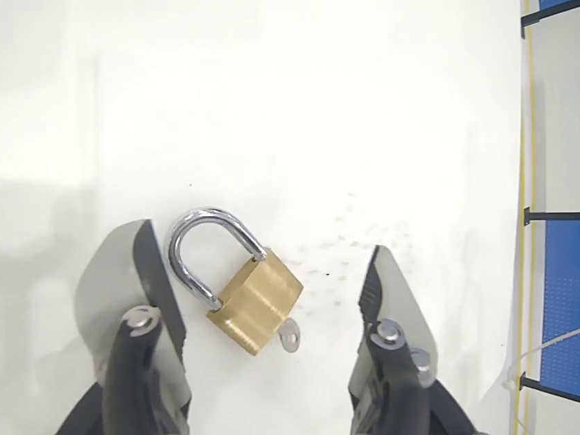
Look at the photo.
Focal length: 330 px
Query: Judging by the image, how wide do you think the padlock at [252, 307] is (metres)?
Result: About 0.044 metres across.
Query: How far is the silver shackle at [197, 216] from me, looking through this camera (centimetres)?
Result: Estimated at 14.8 centimetres.
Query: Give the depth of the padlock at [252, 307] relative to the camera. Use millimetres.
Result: Looks like 163 millimetres.
